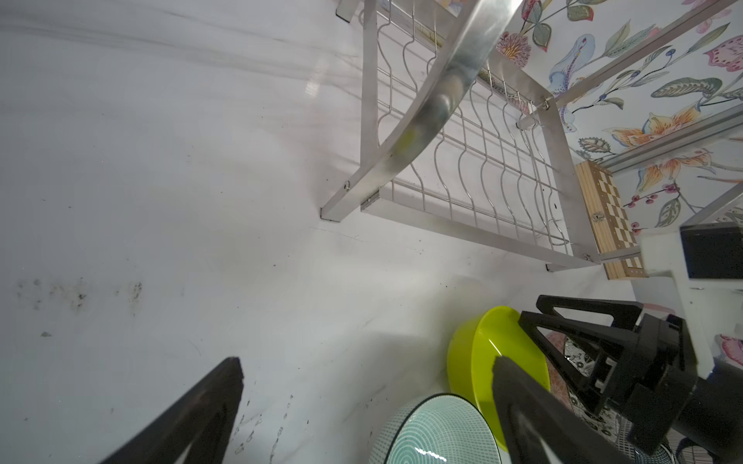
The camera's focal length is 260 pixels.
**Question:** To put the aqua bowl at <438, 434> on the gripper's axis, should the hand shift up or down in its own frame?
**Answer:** In the gripper's own frame, pointing straight at the aqua bowl at <438, 434> requires the gripper to move down.

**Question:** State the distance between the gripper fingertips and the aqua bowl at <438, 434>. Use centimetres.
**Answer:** From the fingertips, the distance to the aqua bowl at <438, 434> comes to 17.3 cm.

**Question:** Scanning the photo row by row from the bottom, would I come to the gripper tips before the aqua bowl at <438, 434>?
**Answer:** No.

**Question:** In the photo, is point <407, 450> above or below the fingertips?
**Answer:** Point <407, 450> appears below the fingertips in the photo.

